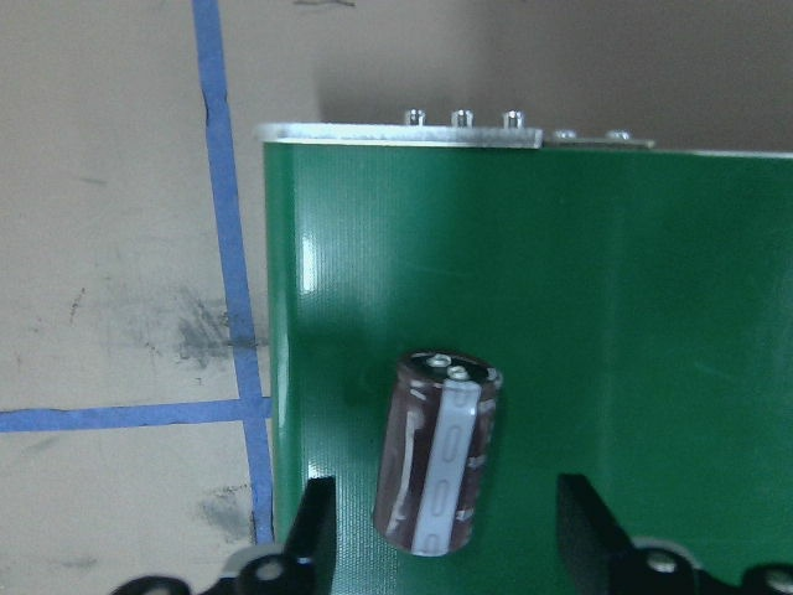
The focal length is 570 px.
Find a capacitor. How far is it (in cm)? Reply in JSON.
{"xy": [439, 428], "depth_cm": 16.0}
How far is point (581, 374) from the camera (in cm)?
17.9
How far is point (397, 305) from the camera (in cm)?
17.5
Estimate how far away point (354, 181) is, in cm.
16.5
